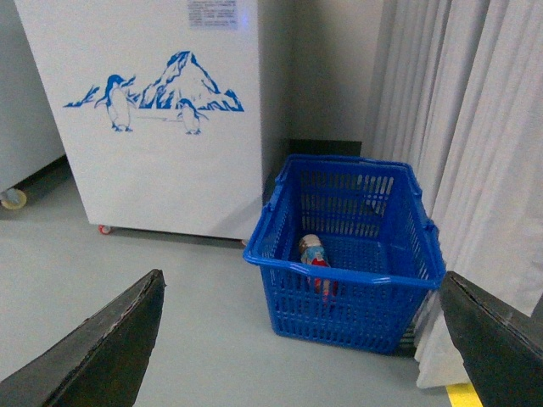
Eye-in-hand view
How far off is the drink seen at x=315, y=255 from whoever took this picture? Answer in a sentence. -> The depth of the drink seen at x=315, y=255 is 0.84 m.
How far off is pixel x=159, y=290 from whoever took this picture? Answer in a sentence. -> The depth of pixel x=159, y=290 is 0.10 m.
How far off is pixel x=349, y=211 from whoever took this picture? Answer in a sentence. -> The depth of pixel x=349, y=211 is 0.94 m.
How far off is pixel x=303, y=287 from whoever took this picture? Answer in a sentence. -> The depth of pixel x=303, y=287 is 0.62 m.
